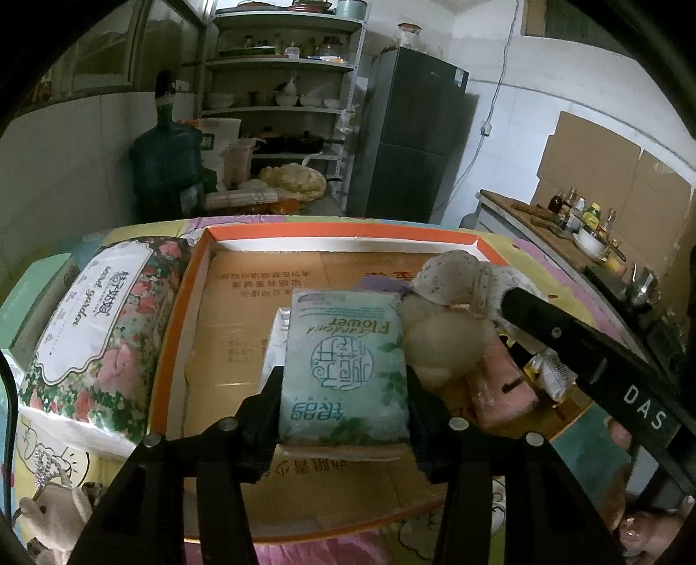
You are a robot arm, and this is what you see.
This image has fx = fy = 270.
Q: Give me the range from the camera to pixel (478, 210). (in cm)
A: Pixel (478, 210) sits about 120.5 centimeters away.
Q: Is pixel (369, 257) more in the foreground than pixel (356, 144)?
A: Yes
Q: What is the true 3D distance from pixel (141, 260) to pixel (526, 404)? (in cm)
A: Estimated: 25.6 centimeters.
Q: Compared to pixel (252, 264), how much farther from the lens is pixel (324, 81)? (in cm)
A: I'd say 122.5 centimeters.
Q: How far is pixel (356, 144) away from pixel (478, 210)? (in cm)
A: About 115.5 centimeters.
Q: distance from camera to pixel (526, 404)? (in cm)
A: Roughly 13.2 centimeters.
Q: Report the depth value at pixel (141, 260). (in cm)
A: 12.6 centimeters from the camera.
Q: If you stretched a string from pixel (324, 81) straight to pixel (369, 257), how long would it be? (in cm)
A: The distance is about 197.7 centimeters.
